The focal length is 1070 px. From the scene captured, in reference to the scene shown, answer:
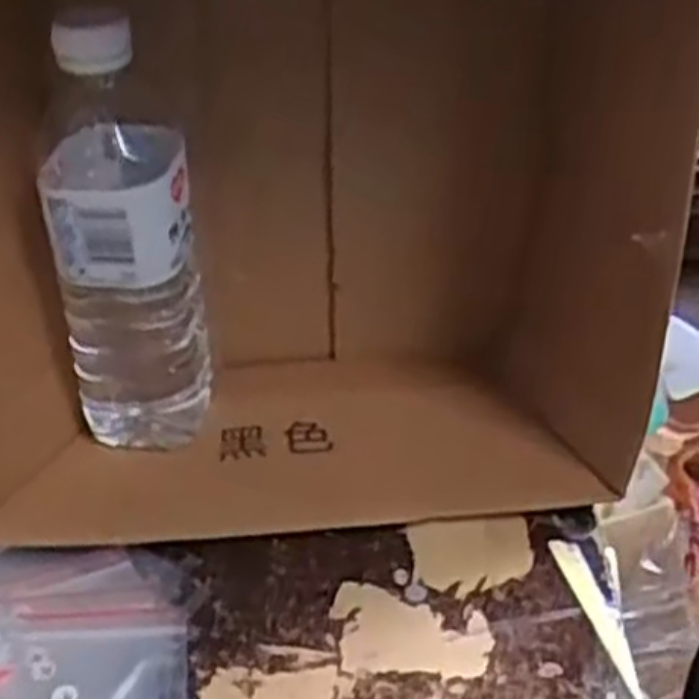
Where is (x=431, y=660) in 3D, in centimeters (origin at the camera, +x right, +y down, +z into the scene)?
(3.4, 12.9, 44.5)

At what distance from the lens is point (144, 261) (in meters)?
0.462

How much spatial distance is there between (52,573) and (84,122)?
0.672 ft

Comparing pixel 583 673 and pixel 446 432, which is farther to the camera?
pixel 446 432

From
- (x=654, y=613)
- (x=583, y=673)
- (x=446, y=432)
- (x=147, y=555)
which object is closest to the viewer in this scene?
(x=583, y=673)

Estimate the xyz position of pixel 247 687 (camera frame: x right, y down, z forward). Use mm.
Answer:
(-41, 138, 433)

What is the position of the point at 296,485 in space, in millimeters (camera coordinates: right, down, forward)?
(-26, 67, 523)

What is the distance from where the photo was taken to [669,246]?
43.8 centimetres

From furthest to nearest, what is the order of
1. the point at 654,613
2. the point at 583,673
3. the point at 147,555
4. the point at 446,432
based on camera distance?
the point at 654,613 > the point at 446,432 > the point at 147,555 > the point at 583,673

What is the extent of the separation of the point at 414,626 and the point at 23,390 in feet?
0.697

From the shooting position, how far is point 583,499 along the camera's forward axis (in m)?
0.508

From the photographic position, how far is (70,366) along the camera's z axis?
1.705 feet

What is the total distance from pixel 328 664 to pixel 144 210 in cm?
20.6

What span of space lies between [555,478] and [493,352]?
4.22 inches

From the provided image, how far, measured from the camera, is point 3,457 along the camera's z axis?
490mm

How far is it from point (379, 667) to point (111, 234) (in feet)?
0.702

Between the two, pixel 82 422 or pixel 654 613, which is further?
pixel 654 613

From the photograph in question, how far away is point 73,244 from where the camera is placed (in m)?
0.458

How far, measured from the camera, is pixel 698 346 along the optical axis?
779 mm

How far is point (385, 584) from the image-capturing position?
18.84 inches

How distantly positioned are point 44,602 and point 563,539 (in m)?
0.237

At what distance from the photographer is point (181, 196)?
0.476m

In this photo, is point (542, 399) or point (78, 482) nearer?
point (78, 482)
